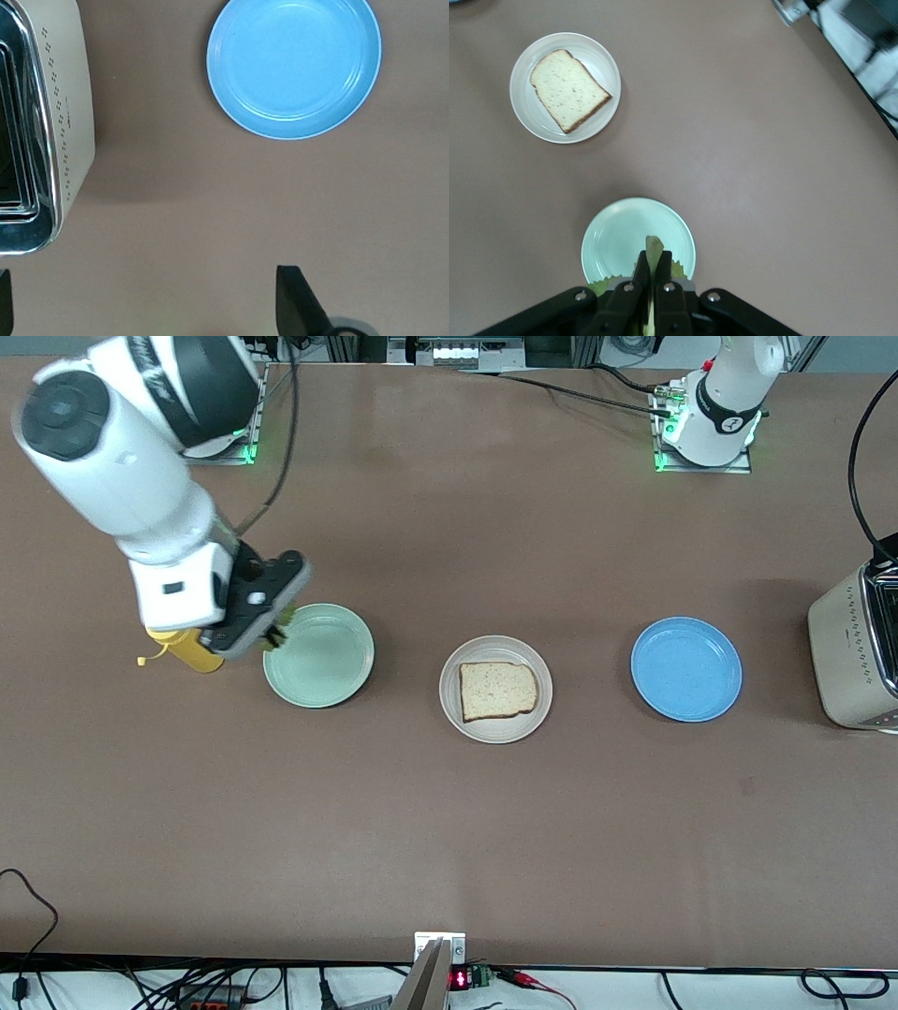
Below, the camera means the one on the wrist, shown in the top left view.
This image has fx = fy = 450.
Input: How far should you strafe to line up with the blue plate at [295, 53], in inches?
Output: 5.9 in to the right
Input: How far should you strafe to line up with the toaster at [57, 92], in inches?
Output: 3.8 in to the left
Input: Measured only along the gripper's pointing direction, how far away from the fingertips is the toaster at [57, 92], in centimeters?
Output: 24.0 cm
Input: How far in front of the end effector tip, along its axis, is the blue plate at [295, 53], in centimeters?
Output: 37.0 cm
